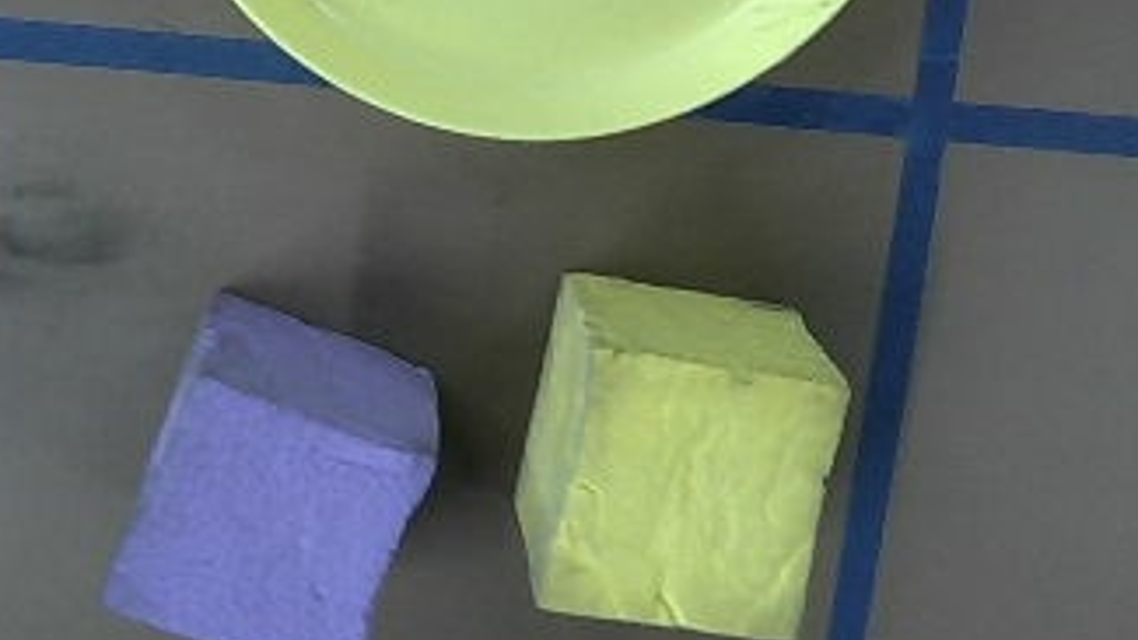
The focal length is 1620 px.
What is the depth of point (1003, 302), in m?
0.41
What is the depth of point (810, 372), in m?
0.35
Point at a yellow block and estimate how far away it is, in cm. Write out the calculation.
Location: (681, 456)
Edge pixels: (651, 624), (708, 296)
Size in pixels = sqrt((708 - 651)**2 + (624 - 296)**2) = 333 px
Real size ~ 7.8 cm
Distance from the camera = focal length * real size / size in pixels = 1620 * 7.8 / 333 = 37.9 cm
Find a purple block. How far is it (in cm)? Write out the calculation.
Location: (274, 484)
Edge pixels: (156, 447), (402, 539)
Size in pixels = sqrt((402 - 156)**2 + (539 - 447)**2) = 263 px
Real size ~ 5.6 cm
Distance from the camera = focal length * real size / size in pixels = 1620 * 5.6 / 263 = 34.5 cm
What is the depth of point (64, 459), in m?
0.41
